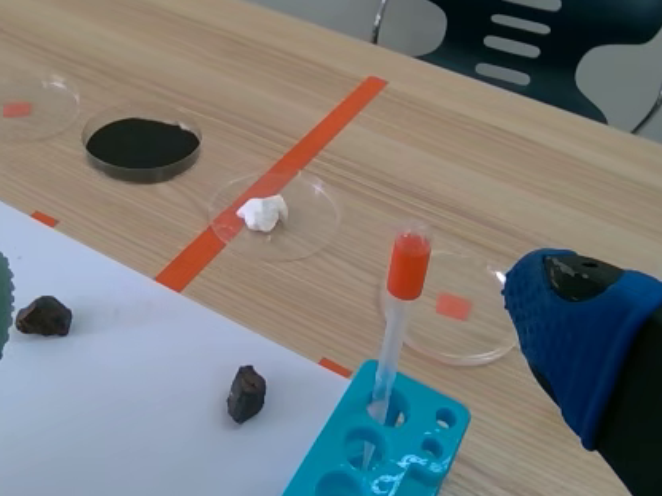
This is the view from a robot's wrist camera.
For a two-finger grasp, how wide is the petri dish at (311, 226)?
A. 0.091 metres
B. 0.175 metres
A. 0.091 metres
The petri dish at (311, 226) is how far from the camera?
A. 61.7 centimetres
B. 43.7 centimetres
B. 43.7 centimetres
